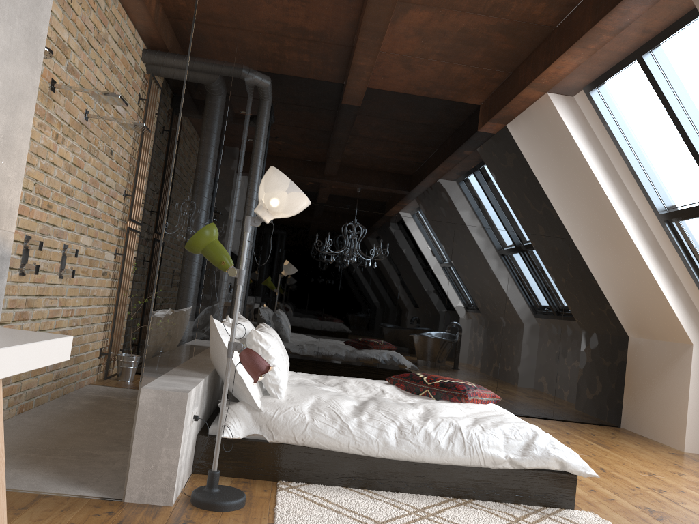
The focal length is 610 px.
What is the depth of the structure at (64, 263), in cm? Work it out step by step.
Edges: (66, 244), (61, 279)
Real span: about 25.3 cm
Apparent span = sqrt((66 - 61)^2 + (279 - 244)^2) = 35 px
Distance = focal length * real span / apparent span = 610 * 25.3 / 35 = 440.9 cm
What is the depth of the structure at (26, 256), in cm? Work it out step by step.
Edges: (30, 236), (23, 275)
Real span: about 24.6 cm
Apparent span = sqrt((30 - 23)^2 + (275 - 236)^2) = 40 px
Distance = focal length * real span / apparent span = 610 * 24.6 / 40 = 375.1 cm
